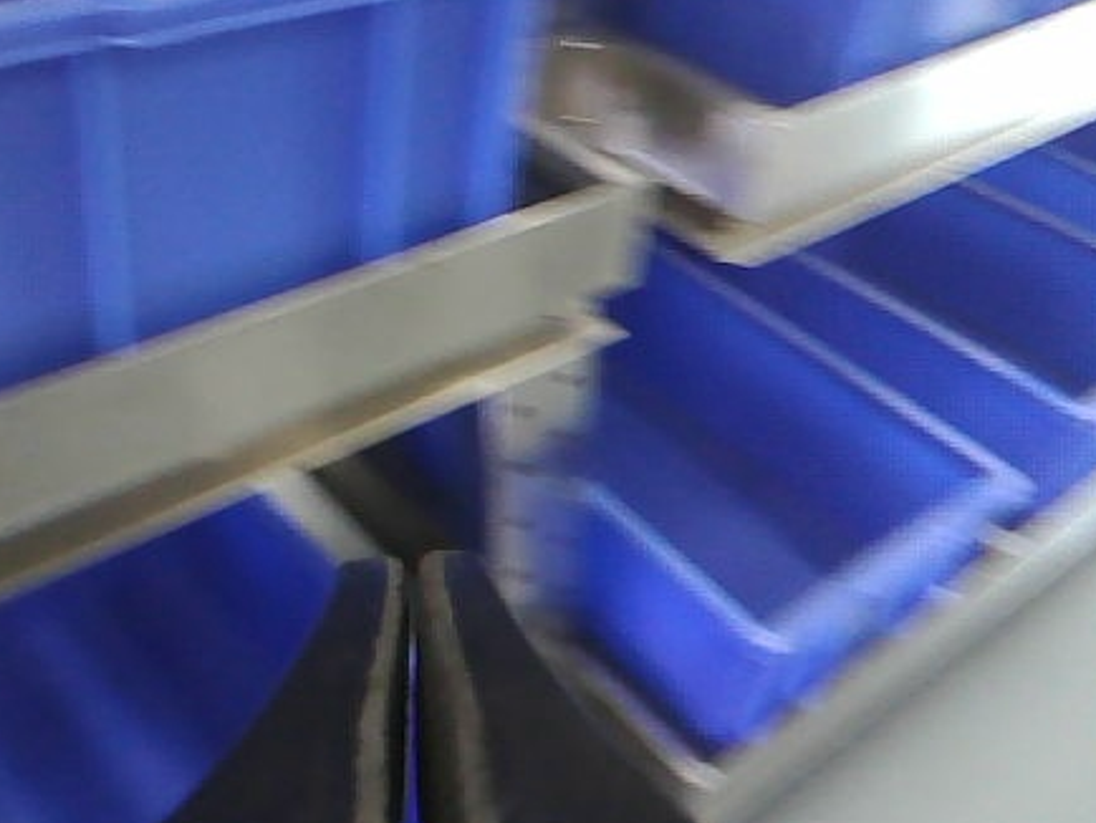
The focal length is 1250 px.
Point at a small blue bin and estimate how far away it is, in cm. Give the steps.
Pixel: (776, 508)
Edge pixels: (637, 685), (844, 368)
Size in the image = √((844 − 637)² + (685 − 368)²) = 379 px
Actual size ≈ 36.0 cm
Depth = focal length × actual size / size in the image = 1250 × 36.0 / 379 = 118.7 cm
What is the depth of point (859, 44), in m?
0.788
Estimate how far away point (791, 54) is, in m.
0.800
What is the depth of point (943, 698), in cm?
141.2
